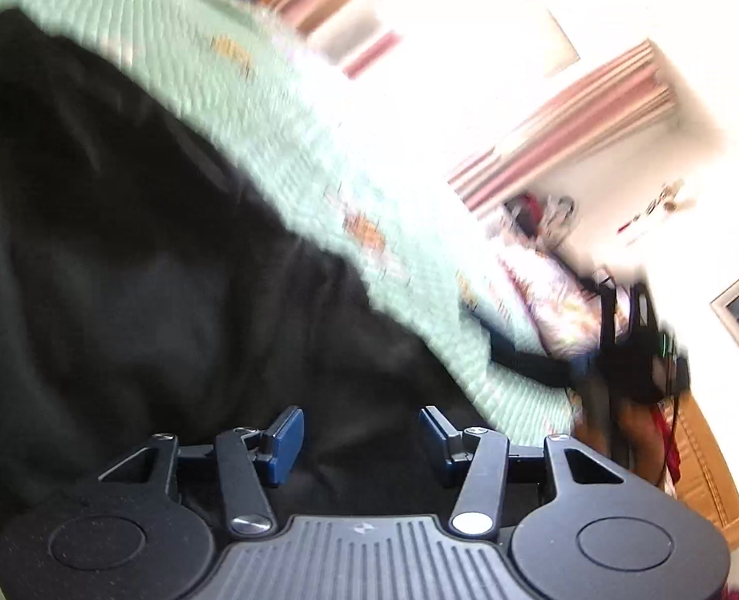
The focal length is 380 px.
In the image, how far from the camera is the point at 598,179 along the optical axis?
234.5cm

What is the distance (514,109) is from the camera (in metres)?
2.237

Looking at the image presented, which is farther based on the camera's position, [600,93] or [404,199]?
[600,93]

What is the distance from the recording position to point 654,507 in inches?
2.06

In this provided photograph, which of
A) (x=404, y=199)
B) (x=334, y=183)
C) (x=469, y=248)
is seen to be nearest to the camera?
(x=334, y=183)

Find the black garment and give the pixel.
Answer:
(121, 278)

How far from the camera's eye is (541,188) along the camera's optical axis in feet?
7.983

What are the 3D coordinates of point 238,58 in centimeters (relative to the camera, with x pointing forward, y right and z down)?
(42.6, -18.1, -34.2)

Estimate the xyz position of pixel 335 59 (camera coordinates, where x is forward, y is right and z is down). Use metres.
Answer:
(1.912, -0.195, -1.438)

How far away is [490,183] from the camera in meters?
2.437

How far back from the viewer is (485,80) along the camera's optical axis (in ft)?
7.045

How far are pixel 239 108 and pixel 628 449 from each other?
463 mm

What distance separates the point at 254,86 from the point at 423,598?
50.8cm

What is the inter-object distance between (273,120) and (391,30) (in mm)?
2053

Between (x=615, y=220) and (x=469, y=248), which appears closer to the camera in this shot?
(x=469, y=248)

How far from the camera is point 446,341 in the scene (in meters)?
0.408

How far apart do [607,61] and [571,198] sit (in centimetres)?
111.9

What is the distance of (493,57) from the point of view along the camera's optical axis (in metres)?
2.055
